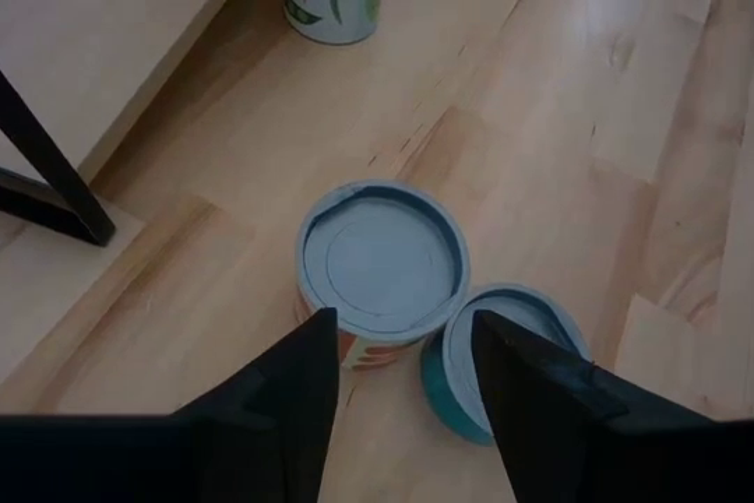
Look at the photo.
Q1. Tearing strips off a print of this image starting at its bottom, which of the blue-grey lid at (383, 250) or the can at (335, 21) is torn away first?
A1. the blue-grey lid

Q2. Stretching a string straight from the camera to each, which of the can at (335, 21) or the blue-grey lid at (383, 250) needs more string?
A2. the can

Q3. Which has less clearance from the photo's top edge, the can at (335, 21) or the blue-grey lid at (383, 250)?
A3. the can

